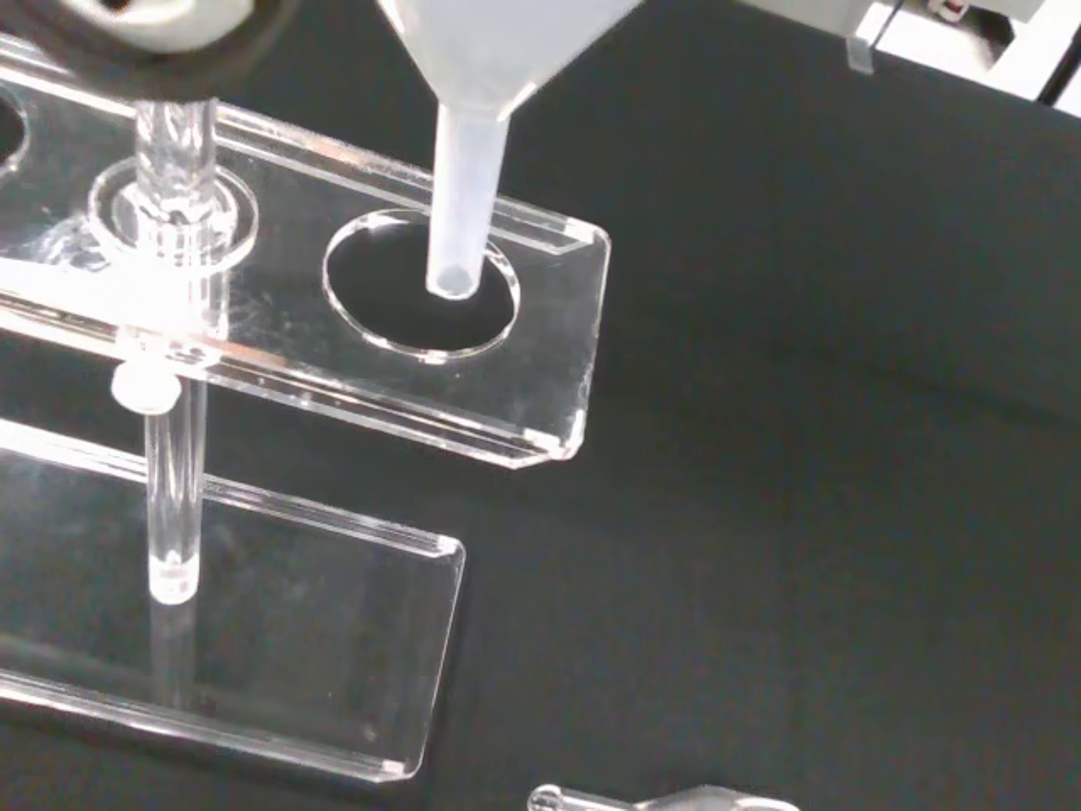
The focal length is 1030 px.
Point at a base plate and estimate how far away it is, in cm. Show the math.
Location: (301, 658)
Opposite edges: (176, 736), (236, 483)
Apparent size = sqrt((236 - 176)^2 + (736 - 483)^2) = 260 px
True size: about 9.8 cm
Distance = focal length * true size / apparent size = 1030 * 9.8 / 260 = 38.8 cm
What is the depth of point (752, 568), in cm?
45.1
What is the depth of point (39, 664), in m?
0.343
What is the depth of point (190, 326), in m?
0.217
